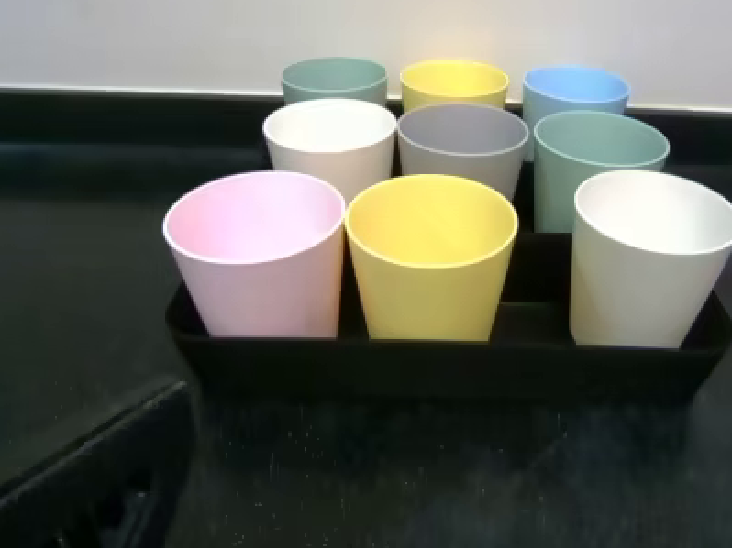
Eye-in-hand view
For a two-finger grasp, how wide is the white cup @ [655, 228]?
6.3 centimeters

